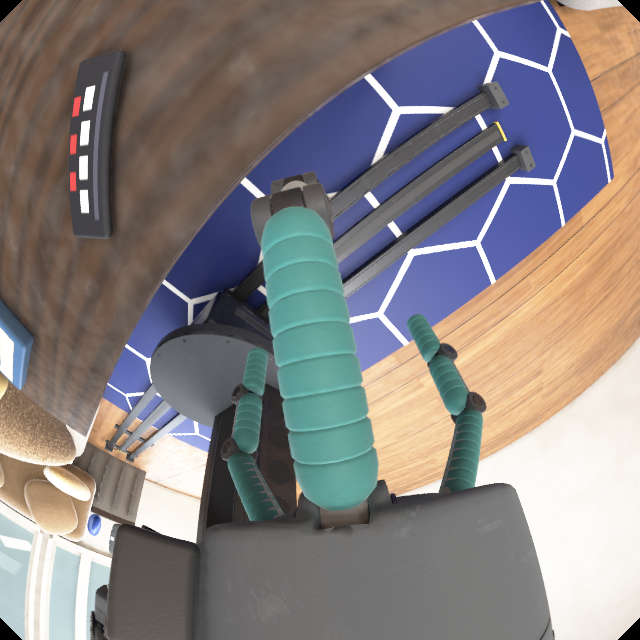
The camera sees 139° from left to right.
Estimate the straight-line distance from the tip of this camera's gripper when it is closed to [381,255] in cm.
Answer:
54.7

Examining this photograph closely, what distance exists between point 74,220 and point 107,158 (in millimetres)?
74

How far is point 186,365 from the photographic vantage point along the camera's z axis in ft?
1.93

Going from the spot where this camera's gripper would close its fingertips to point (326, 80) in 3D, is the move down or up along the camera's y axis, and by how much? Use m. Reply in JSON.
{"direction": "up", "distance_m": 0.163}

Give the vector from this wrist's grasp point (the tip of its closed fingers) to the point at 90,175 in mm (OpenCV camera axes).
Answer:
(-205, -112, -33)

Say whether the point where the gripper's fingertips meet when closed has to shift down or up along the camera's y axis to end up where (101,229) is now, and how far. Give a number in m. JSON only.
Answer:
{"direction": "up", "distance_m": 0.070}

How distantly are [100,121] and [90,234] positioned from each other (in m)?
0.11

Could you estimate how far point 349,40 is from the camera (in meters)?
0.12

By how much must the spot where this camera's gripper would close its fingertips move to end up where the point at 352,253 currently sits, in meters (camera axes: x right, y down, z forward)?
(0.083, -0.166, 0.518)

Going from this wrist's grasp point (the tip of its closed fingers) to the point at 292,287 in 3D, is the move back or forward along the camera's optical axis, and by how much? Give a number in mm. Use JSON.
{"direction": "back", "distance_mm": 129}

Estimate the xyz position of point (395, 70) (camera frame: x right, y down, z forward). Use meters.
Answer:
(0.174, -0.575, 0.394)

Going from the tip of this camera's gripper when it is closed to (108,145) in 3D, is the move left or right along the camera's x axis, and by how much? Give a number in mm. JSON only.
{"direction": "left", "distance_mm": 181}

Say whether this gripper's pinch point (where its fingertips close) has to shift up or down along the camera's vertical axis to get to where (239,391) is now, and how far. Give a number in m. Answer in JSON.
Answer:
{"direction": "down", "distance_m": 0.062}

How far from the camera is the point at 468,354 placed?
1.01m

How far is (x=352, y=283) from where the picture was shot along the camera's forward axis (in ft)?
2.37

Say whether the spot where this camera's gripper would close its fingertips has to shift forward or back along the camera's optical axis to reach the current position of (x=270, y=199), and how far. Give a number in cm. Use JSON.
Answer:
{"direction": "back", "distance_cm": 11.8}

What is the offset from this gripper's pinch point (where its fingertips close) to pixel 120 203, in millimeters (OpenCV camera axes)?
(-188, -93, 1)

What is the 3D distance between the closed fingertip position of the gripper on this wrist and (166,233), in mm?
160

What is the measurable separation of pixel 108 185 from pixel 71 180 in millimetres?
47

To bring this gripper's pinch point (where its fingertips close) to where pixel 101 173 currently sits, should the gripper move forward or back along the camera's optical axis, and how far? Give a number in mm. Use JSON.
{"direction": "back", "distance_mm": 31}
